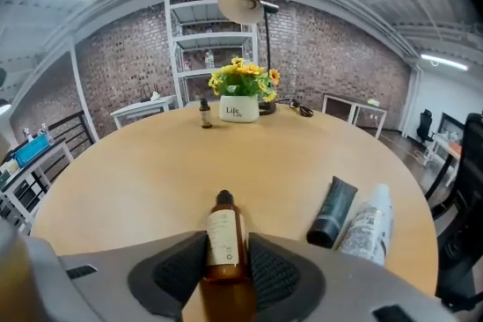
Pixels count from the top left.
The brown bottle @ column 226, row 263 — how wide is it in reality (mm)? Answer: About 28 millimetres
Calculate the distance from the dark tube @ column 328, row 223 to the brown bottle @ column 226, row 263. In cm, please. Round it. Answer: About 9 centimetres
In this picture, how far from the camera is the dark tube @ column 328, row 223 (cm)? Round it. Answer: About 9 centimetres
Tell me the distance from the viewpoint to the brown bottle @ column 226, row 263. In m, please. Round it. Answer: About 0.08 metres
